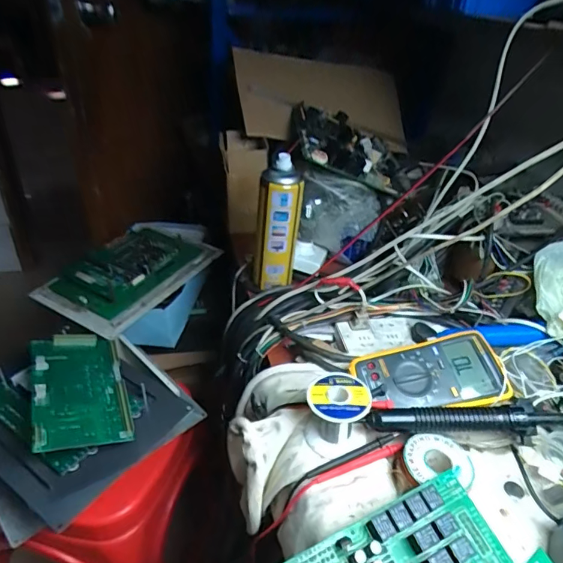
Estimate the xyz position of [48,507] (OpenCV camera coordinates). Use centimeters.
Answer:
(-28.7, 27.8, 54.3)

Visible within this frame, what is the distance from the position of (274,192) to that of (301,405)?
0.29 meters

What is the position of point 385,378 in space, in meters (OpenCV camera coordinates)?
(0.119, 0.112, 0.508)

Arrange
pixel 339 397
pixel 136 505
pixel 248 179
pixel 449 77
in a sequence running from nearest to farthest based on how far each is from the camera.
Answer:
pixel 339 397 → pixel 136 505 → pixel 248 179 → pixel 449 77

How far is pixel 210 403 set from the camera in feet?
2.92

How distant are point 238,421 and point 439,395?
0.23 meters

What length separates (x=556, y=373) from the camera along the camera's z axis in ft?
1.83

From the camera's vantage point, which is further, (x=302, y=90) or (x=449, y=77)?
(x=449, y=77)

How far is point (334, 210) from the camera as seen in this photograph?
0.77 meters

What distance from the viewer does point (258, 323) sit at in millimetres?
647

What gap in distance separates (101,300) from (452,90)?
36.69 inches

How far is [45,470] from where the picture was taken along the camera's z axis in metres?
0.57

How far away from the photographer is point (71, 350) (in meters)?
0.67

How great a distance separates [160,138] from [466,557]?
1242mm

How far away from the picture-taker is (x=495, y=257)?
0.67 m

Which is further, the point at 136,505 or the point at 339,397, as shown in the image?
the point at 136,505

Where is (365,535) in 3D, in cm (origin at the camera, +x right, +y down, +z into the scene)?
(7.0, 20.9, 36.4)

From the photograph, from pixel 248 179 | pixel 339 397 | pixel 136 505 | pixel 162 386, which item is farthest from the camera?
pixel 248 179

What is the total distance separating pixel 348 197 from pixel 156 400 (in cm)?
45.4

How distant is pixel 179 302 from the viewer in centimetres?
83.0

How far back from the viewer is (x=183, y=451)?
0.72m

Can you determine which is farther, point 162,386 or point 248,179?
point 248,179

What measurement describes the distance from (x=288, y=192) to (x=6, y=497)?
21.94 inches
